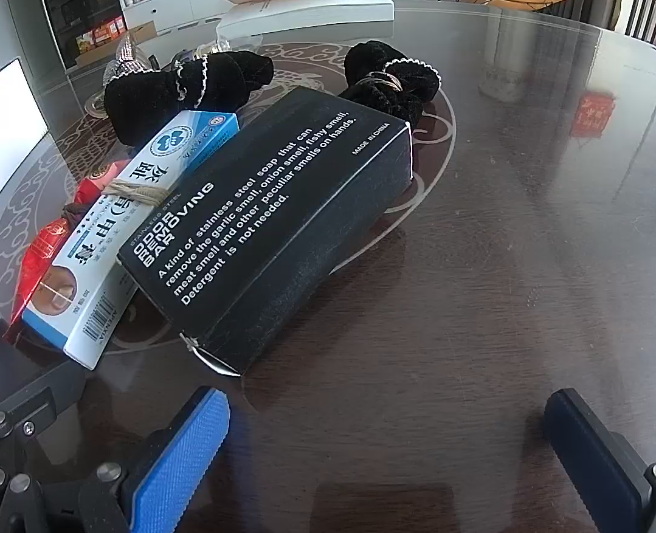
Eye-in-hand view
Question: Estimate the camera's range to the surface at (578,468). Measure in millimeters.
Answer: about 72 millimeters

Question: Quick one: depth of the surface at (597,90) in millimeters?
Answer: about 243 millimeters

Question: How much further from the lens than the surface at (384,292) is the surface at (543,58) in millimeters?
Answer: about 146 millimeters

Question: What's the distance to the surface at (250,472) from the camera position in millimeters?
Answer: about 104 millimeters

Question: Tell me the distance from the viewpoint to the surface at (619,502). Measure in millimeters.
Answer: about 50 millimeters

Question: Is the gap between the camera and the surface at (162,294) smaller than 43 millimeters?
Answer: no

